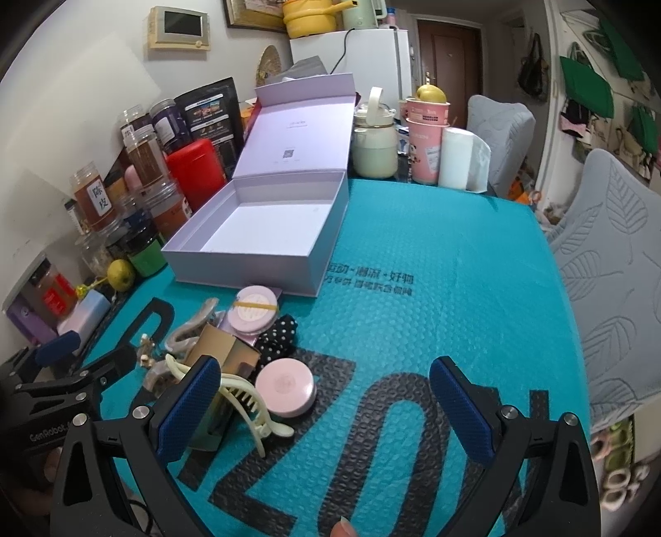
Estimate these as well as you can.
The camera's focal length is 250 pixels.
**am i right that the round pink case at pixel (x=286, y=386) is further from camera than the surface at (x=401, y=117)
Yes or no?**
no

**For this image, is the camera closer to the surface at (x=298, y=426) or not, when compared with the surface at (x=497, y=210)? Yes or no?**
yes

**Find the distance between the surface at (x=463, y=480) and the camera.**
5.1 inches

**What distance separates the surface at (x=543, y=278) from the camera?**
9.7 inches

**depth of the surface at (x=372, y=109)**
14.9 inches

